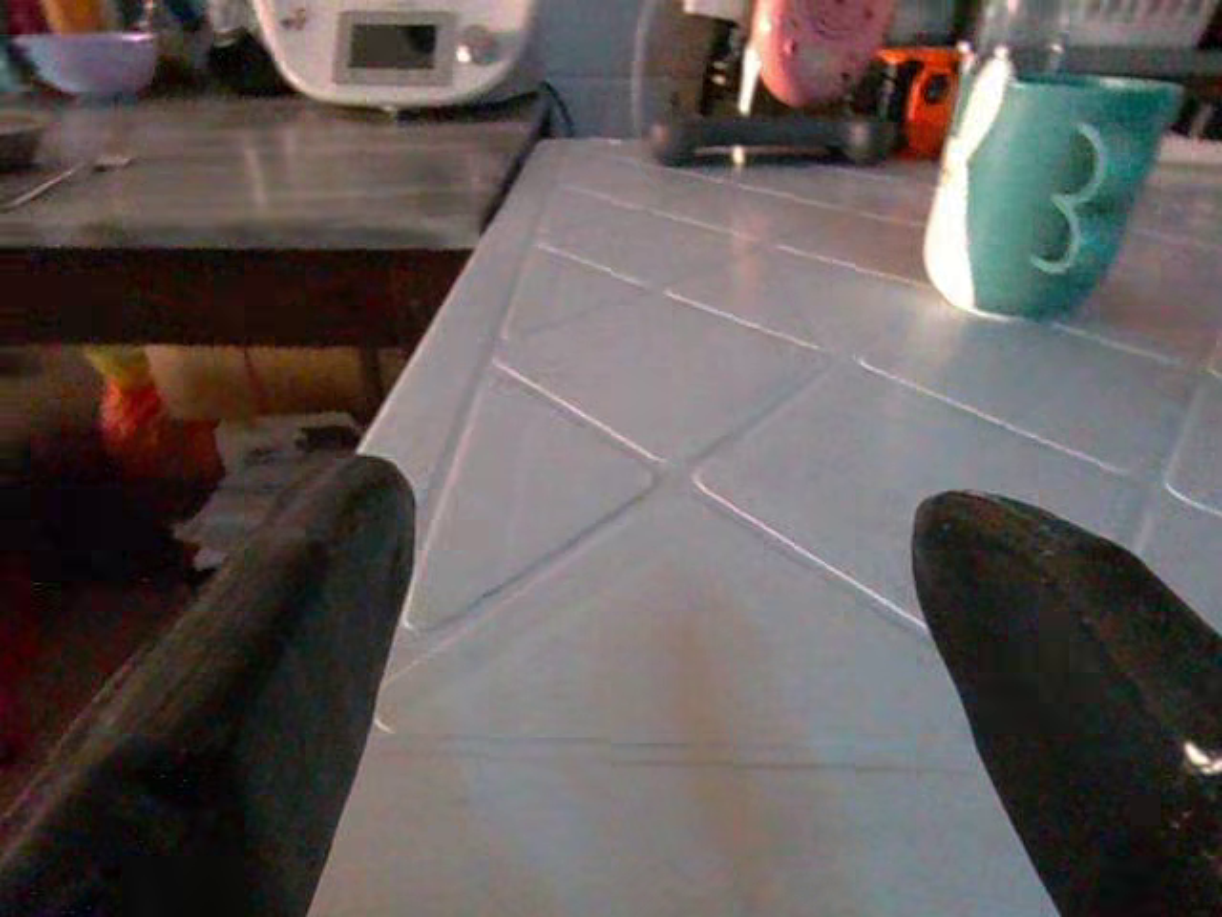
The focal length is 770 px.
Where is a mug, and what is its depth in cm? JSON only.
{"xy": [1051, 153], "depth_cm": 28.5}
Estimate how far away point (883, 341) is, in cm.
30.8
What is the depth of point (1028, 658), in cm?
7.7
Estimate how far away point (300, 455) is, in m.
1.063
